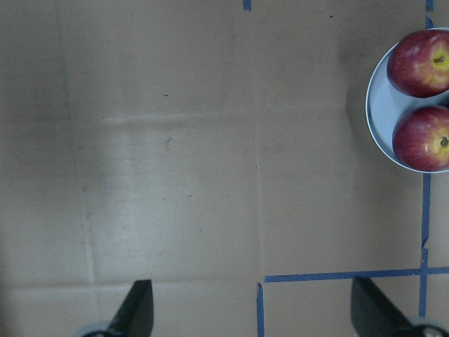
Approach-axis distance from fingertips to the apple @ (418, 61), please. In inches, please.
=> 8.7 inches or so.
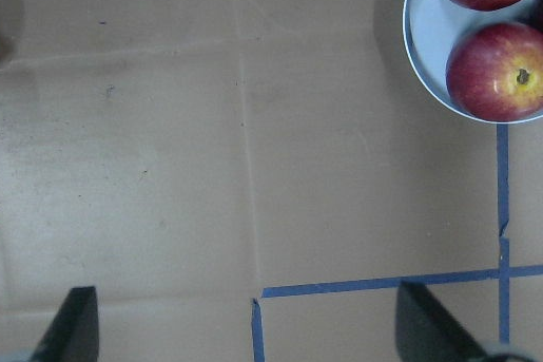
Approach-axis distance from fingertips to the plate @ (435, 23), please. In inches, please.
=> 11.1 inches or so.
